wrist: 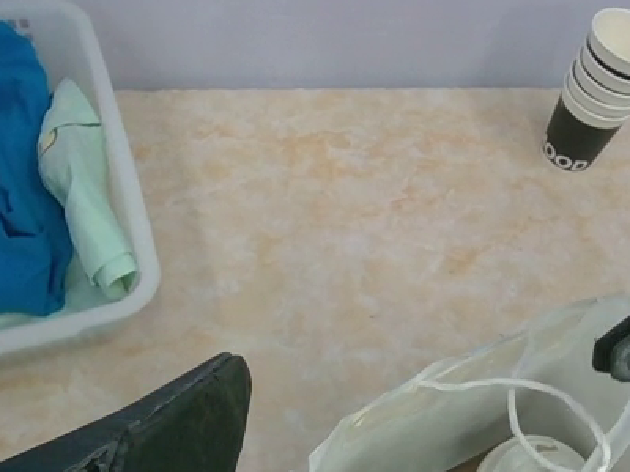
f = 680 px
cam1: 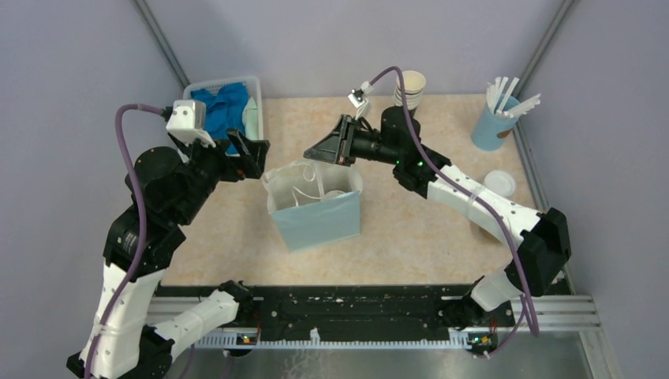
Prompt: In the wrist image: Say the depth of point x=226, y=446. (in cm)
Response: ~13.6cm

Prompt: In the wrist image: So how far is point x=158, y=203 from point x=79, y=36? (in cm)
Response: ~16.2cm

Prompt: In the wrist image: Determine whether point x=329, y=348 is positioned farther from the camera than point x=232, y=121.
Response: no

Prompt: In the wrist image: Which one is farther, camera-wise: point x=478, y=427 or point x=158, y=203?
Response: point x=158, y=203

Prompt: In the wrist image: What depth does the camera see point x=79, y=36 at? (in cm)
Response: ~67.2cm

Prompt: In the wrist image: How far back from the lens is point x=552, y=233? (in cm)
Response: ~72.8cm

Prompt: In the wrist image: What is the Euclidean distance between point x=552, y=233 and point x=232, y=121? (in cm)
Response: ~37.1cm

